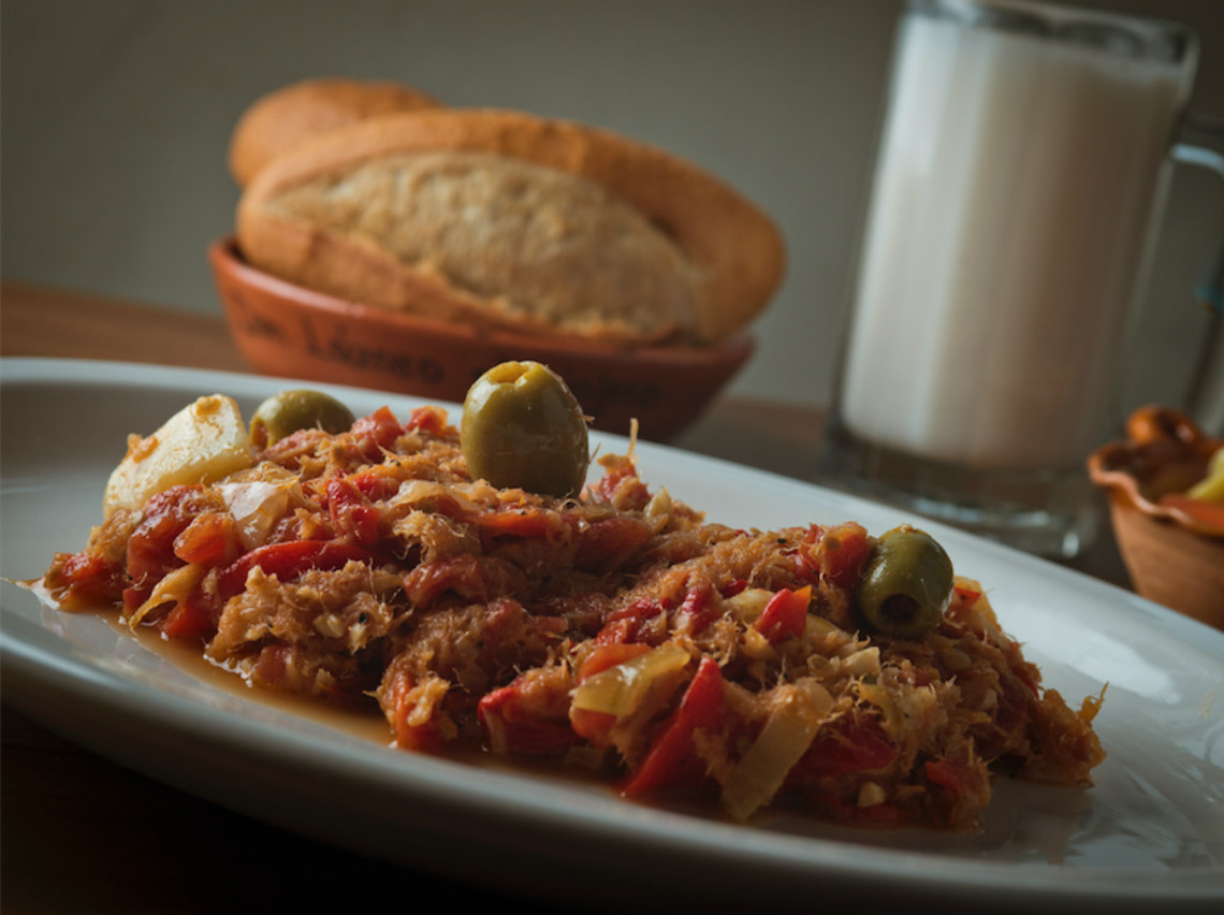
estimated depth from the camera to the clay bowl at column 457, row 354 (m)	0.51
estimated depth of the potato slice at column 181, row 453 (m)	0.38
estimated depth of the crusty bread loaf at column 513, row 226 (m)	0.53
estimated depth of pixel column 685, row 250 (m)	0.56
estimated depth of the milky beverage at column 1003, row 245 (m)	0.53
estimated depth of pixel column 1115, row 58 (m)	0.52
